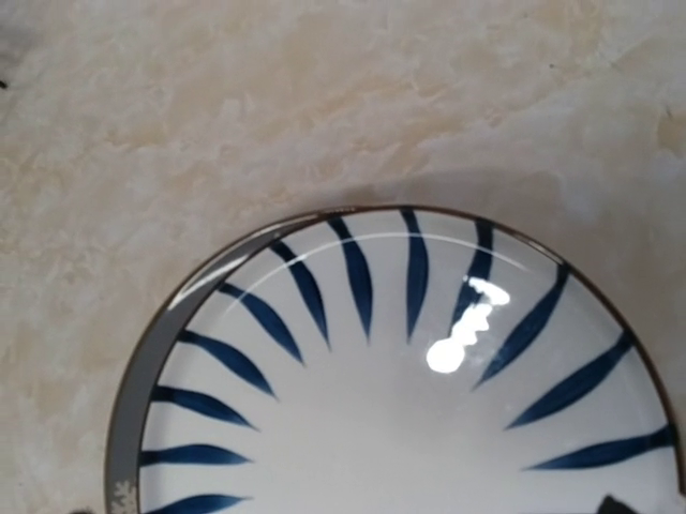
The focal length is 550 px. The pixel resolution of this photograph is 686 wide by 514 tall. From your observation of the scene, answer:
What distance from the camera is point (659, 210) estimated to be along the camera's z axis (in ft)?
0.652

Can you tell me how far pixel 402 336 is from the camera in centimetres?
19.7

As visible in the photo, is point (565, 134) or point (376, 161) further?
point (376, 161)

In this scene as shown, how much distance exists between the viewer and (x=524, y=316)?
0.180m

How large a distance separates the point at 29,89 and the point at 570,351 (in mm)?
405

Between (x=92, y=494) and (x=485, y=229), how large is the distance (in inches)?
8.89

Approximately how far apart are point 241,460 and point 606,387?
0.452 feet

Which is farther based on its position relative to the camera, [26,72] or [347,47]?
[26,72]

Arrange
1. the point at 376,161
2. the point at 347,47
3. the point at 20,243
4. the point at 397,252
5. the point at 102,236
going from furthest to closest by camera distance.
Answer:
the point at 20,243, the point at 102,236, the point at 347,47, the point at 376,161, the point at 397,252

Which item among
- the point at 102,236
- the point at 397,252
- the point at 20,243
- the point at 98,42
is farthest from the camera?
the point at 98,42

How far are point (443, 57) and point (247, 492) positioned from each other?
21.5 cm

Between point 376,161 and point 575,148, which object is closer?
point 575,148

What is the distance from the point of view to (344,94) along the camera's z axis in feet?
0.876

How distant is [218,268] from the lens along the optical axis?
0.226 meters

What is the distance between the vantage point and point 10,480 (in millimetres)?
270

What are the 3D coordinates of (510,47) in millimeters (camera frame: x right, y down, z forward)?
(82, -100, 243)

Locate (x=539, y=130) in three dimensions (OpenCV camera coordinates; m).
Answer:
(0.088, -0.055, 0.226)

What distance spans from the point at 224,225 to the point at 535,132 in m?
0.153

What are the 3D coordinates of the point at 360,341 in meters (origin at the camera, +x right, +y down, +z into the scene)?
(0.009, 0.031, 0.204)

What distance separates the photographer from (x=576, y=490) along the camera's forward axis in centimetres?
15.8

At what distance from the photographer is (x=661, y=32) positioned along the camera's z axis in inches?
8.62

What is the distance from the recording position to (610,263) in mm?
200

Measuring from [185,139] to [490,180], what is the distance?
168 mm
